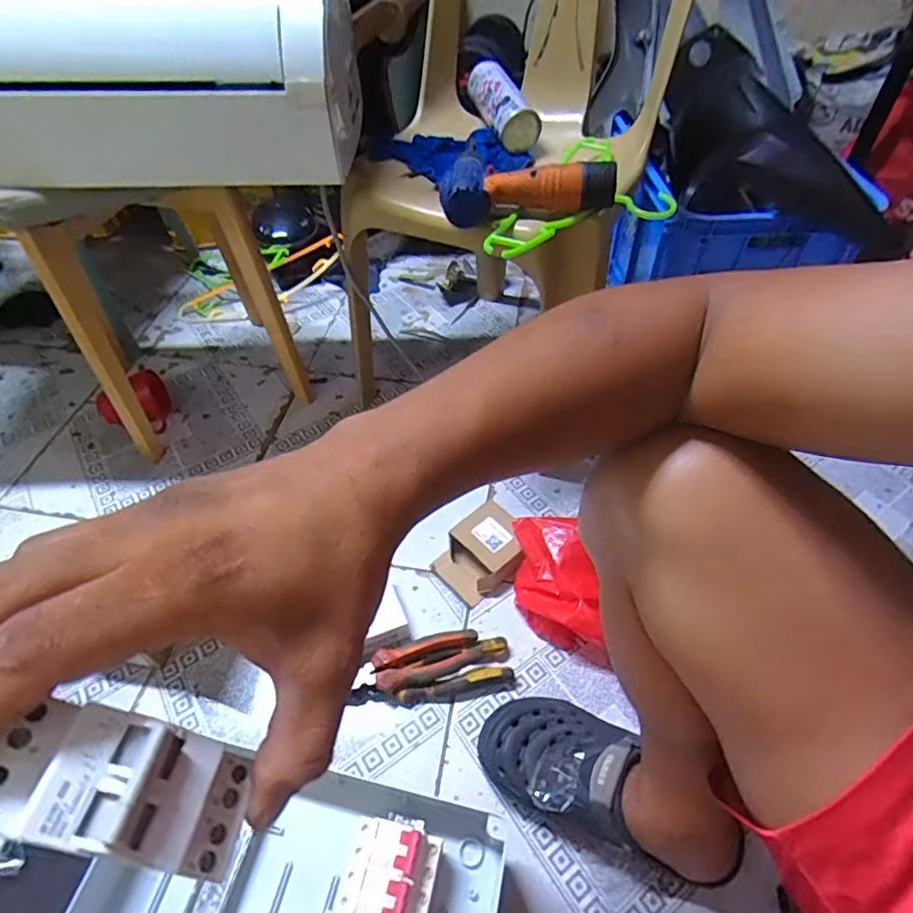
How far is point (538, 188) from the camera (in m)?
0.633
